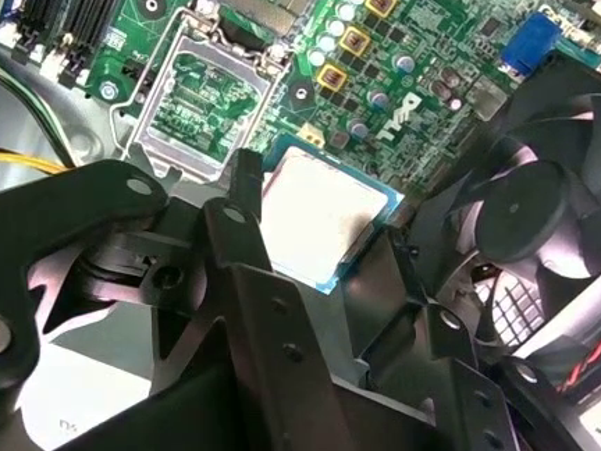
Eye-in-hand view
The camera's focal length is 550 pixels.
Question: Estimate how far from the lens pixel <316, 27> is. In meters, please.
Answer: The range from the camera to pixel <316, 27> is 0.243 m.

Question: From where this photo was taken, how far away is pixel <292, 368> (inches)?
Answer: The estimated depth of pixel <292, 368> from the camera is 3.0 in.

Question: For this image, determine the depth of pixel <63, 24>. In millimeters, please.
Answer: Looking through the camera, pixel <63, 24> is about 231 mm away.

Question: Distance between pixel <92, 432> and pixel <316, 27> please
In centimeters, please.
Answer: In the real scene, pixel <92, 432> and pixel <316, 27> are separated by 21.4 cm, point to point.

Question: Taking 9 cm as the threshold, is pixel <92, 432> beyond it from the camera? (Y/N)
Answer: N.

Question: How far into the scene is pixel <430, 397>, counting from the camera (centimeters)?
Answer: The camera is separated from pixel <430, 397> by 9.8 cm.

